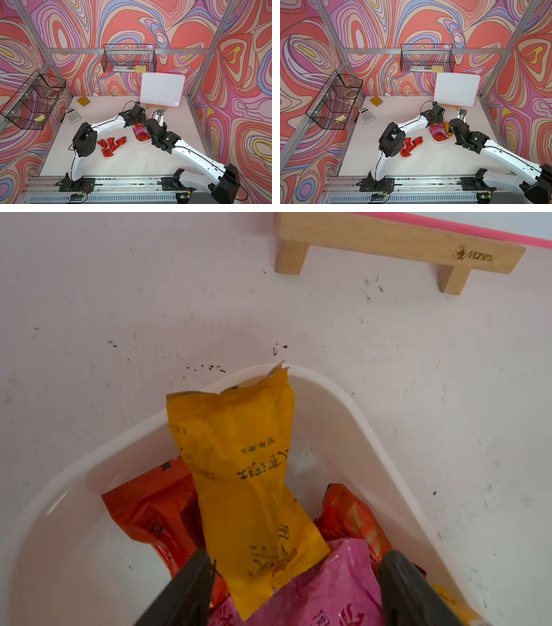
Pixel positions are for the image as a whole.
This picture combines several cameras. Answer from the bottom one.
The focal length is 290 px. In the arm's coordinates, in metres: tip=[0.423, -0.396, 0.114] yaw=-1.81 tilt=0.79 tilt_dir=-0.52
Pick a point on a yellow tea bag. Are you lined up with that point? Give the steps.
Yellow tea bag: pixel (241, 489)
Going straight down, the gripper lands at: (272, 548)
Gap right in the picture ≈ -0.015 m
Gap up in the picture ≈ 0.024 m
Picture right, in the arm's axes = (cos(yaw), sin(yaw)) = (cos(-1.81), sin(-1.81)) = (-0.237, -0.972)
Picture up, in the arm's axes = (-sin(yaw), cos(yaw)) = (0.972, -0.237)
Move = gap right · picture right + gap up · picture up = -0.015 · (-0.237, -0.972) + 0.024 · (0.972, -0.237) = (0.027, 0.009) m
Goal = tip + move = (0.423, -0.396) + (0.027, 0.009) = (0.450, -0.387) m
Distance to move = √(0.027² + 0.009²) = 0.028 m
Lined up (within 0.02 m)? 0.028 ≥ 0.02, so no
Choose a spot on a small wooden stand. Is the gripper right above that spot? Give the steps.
Small wooden stand: pixel (397, 241)
Going straight down, the gripper lands at: (272, 548)
Gap right in the picture ≈ 0.084 m
Gap up in the picture ≈ 0.176 m
Picture right, in the arm's axes = (cos(yaw), sin(yaw)) = (cos(-1.81), sin(-1.81)) = (-0.237, -0.972)
Picture up, in the arm's axes = (-sin(yaw), cos(yaw)) = (0.972, -0.237)
Move = gap right · picture right + gap up · picture up = 0.084 · (-0.237, -0.972) + 0.176 · (0.972, -0.237) = (0.151, -0.123) m
Goal = tip + move = (0.423, -0.396) + (0.151, -0.123) = (0.574, -0.519) m
Distance to move = √(0.151² + (-0.123)²) = 0.195 m
Lined up (within 0.02 m)? 0.195 ≥ 0.02, so no
